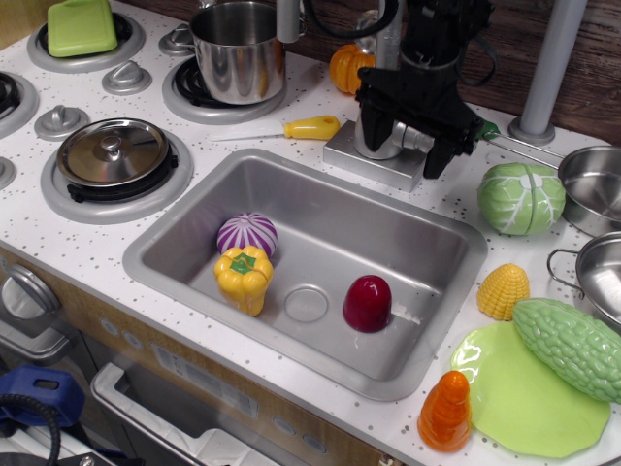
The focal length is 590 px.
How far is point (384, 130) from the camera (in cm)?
48.1
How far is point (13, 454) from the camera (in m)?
0.271
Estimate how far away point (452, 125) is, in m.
0.415
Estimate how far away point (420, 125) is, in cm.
44.1
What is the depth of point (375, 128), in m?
0.460
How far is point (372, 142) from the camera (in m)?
0.477
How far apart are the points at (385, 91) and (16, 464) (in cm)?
32.5
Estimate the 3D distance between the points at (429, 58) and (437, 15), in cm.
3.0
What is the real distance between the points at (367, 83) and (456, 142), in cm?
7.9
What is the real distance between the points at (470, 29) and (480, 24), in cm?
1.3
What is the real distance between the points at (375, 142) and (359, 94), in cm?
4.2
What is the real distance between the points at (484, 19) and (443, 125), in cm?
8.6
